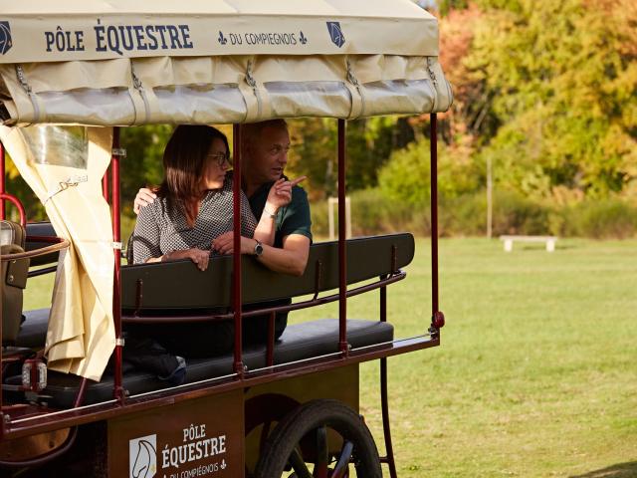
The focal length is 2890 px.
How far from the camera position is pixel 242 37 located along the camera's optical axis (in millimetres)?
10281

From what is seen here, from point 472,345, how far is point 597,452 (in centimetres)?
1168

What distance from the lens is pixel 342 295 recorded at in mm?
11578

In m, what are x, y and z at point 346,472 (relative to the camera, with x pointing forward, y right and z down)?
(12.44, 0.12, 1.00)

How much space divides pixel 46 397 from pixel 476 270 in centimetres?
4110

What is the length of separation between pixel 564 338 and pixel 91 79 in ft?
71.6

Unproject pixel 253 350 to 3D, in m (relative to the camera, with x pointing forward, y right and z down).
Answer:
(11.45, -0.26, 0.44)

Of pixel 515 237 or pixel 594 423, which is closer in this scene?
pixel 594 423

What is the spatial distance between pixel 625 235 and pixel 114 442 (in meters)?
57.7

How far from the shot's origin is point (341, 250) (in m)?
11.7

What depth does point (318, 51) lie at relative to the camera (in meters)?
11.0

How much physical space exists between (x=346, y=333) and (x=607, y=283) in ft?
105

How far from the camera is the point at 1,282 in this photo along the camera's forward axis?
9.37 metres

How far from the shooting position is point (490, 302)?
39219 mm

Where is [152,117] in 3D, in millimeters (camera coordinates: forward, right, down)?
(9516, -545, -401)

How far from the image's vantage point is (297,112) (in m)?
10.7

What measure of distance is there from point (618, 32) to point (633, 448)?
55450mm

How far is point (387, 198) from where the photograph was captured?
7469 centimetres

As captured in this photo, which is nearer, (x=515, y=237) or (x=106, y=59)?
(x=106, y=59)

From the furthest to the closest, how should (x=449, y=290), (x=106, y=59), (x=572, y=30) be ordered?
1. (x=572, y=30)
2. (x=449, y=290)
3. (x=106, y=59)

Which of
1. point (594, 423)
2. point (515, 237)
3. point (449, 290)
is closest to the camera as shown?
point (594, 423)

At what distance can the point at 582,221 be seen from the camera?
68000 mm

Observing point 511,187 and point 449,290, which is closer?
point 449,290
